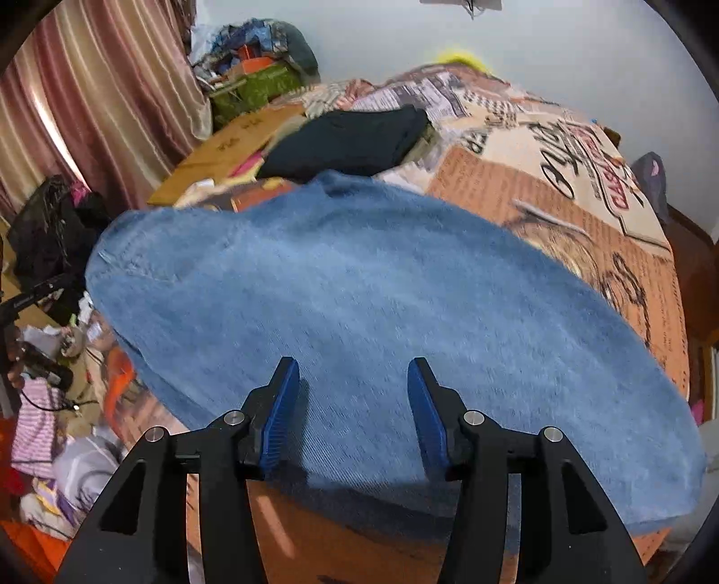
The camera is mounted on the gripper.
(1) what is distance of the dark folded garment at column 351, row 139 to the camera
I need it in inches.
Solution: I'd estimate 14.4 in.
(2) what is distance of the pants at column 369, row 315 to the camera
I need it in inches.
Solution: I'd estimate 6.0 in.
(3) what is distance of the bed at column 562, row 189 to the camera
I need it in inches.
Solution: I'd estimate 10.4 in.
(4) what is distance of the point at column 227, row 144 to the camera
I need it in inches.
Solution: I'd estimate 27.5 in.
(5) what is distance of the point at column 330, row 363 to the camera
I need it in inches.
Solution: I'd estimate 5.3 in.
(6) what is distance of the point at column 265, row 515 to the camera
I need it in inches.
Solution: I'd estimate 3.7 in.
